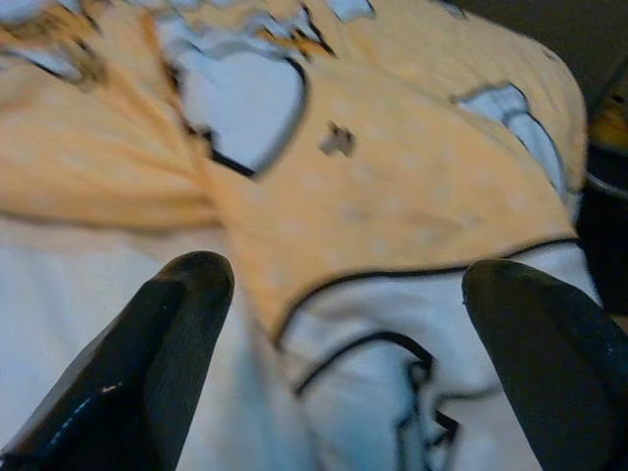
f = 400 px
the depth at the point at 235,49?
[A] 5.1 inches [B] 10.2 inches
B
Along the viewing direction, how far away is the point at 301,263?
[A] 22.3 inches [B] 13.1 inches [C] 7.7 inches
C
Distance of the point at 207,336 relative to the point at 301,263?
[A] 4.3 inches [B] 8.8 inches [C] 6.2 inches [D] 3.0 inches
A
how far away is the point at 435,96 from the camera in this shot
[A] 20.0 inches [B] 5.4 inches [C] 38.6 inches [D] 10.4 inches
D
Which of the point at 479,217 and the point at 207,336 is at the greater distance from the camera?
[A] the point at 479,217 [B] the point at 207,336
A
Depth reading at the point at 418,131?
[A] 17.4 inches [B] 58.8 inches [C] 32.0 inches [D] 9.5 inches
D
